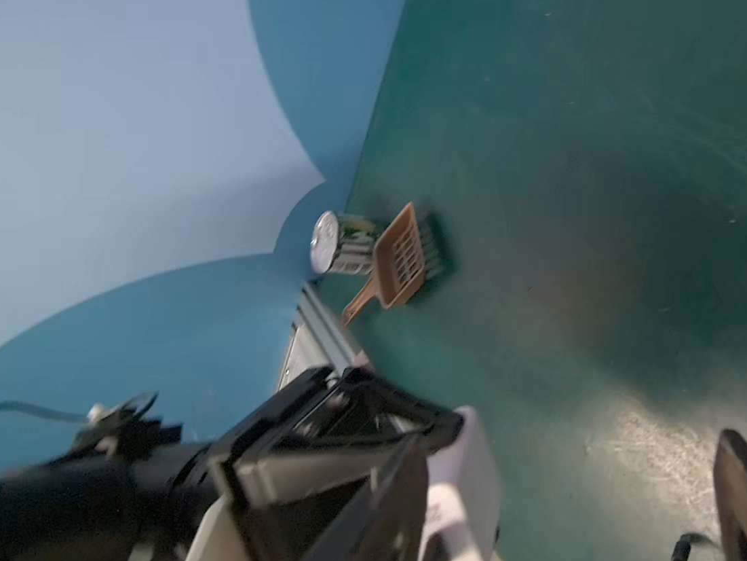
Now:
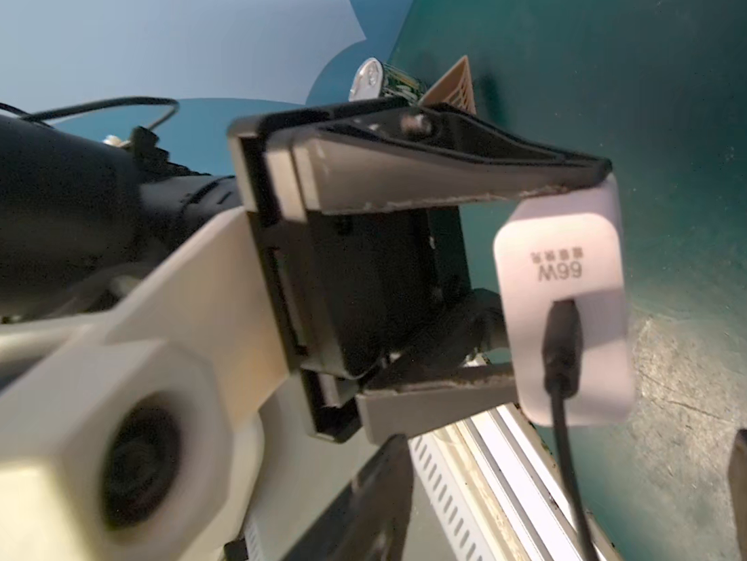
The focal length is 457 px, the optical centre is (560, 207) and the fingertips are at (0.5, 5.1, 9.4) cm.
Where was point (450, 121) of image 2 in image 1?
[363, 392]
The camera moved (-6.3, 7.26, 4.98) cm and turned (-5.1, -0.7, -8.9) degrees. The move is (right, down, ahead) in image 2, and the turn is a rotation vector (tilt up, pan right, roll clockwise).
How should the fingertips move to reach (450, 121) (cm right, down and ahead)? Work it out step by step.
In image 1: (363, 392)
Lens distortion: small, but non-square pixels can throw off triangulation
Estimated depth ≈ 16.7 cm
Right of the camera ≈ -4.0 cm
Down from the camera ≈ -2.9 cm
Offset = (right, down, depth) - fingertips = (-4.0, -2.9, 16.7) - (0.5, 5.1, 9.4) = (-4.5, -8.0, 7.3) cm
Between the fingers? no
